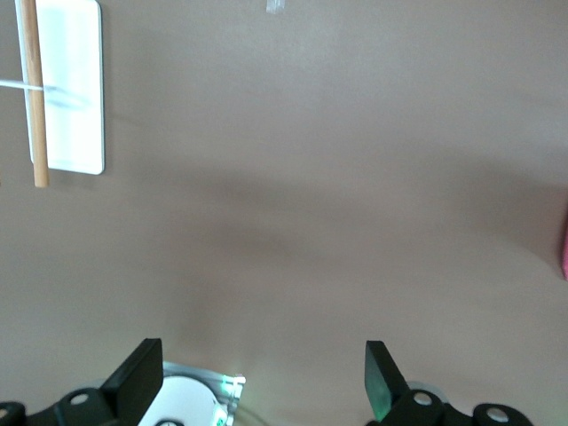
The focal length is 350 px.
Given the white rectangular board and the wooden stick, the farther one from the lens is the white rectangular board.
